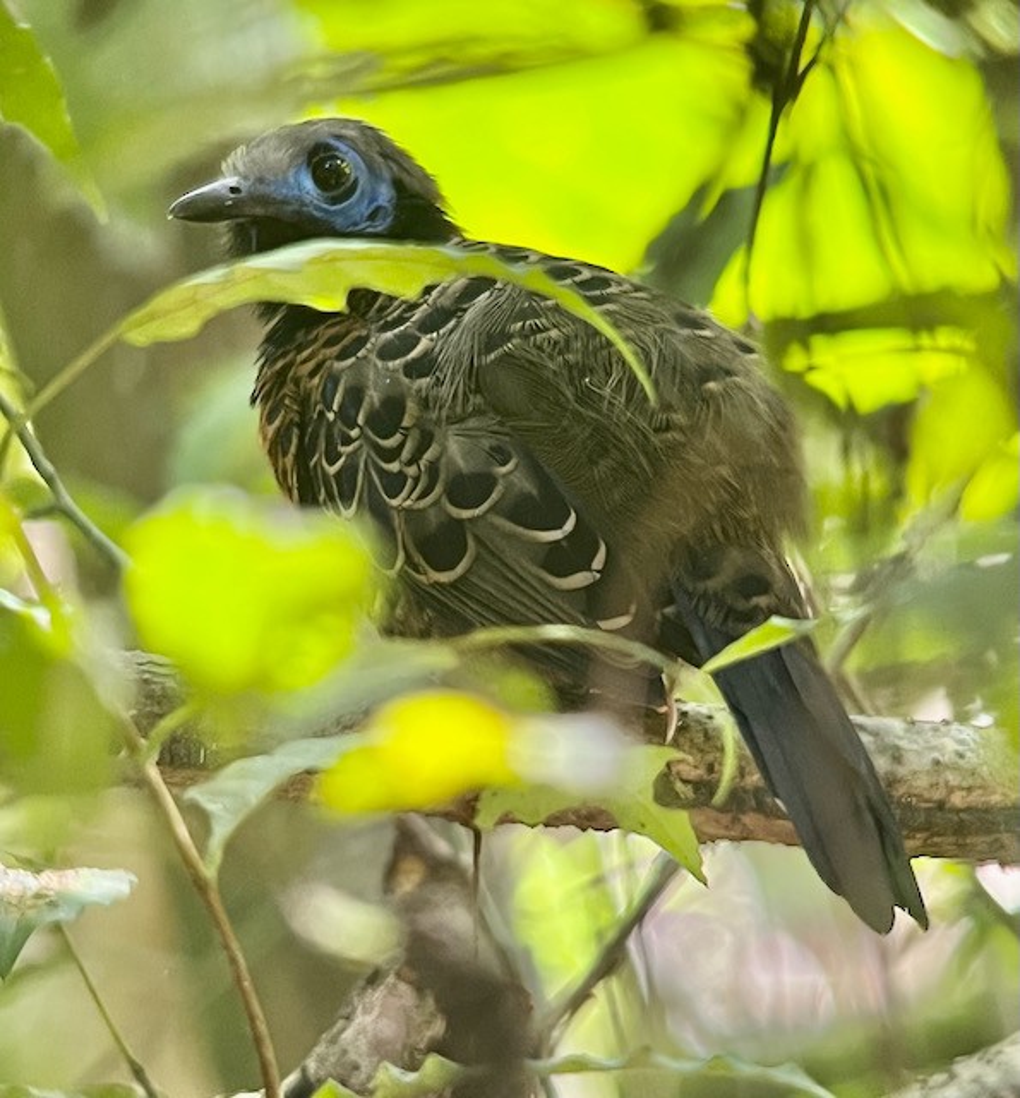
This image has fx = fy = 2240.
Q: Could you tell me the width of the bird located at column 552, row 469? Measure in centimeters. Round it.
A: 8 cm
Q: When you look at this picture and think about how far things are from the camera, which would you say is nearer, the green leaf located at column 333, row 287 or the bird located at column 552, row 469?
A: The green leaf
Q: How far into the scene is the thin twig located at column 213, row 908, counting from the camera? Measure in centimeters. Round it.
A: 37 cm
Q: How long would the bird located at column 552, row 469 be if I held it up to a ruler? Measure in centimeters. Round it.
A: 19 cm
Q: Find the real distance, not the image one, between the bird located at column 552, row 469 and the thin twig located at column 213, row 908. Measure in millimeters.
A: 106 mm
